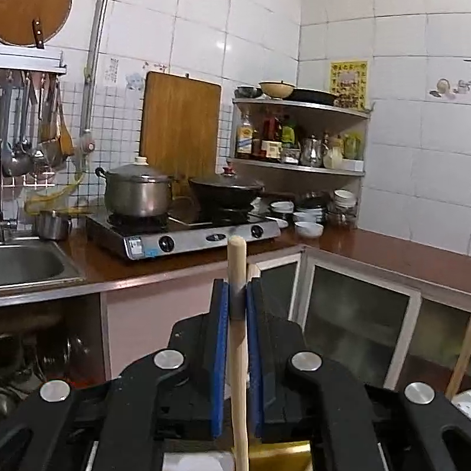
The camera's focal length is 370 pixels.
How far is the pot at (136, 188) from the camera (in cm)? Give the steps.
Actual size ≈ 23.9 cm
Edge pixels: (104, 198), (171, 181)
Size in pixels = √((171 − 104)² + (198 − 181)²) = 69 px
Distance from the camera = focal length × actual size ÷ size in pixels = 370 × 23.9 ÷ 69 = 128.2 cm
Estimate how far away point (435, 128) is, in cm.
161.6
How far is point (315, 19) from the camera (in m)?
2.091
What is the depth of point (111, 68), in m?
1.404
